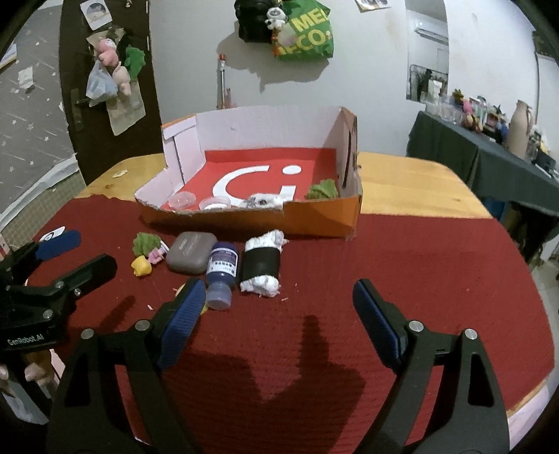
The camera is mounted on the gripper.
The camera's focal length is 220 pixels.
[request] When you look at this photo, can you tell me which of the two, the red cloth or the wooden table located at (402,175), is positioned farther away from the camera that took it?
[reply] the wooden table
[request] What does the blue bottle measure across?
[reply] ~25 mm
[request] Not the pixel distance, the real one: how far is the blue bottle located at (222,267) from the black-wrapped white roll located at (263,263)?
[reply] ~34 mm
